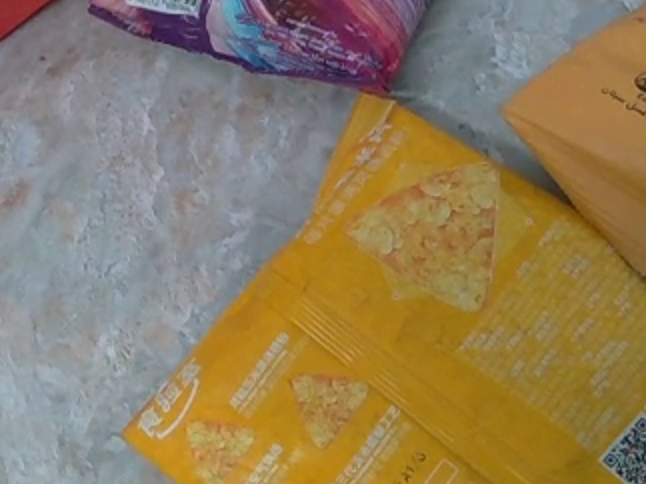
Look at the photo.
Along the viewing direction, how far away is pixel (359,127)?
A. 10.1 inches
B. 97.8 inches
C. 45.9 inches
D. 21.5 inches
A
How far is pixel (601,207) from where the picture was taken?
A. 8.1 inches
B. 4.2 inches
A
How much is the distance from pixel (555,39) to pixel (73,391)?
A. 4.4 inches
B. 7.8 inches
B
What's the distance from my viewpoint to pixel (519,103)?
A. 15.5 inches
B. 8.6 inches
C. 28.3 inches
D. 51.4 inches
B
For this image, determine the depth of pixel (295,79).
A. 11.2 inches
B. 6.8 inches
A
What's the distance to pixel (23,215) from the camera position?
A. 5.9 inches
B. 4.2 inches
C. 8.4 inches
D. 11.9 inches
D
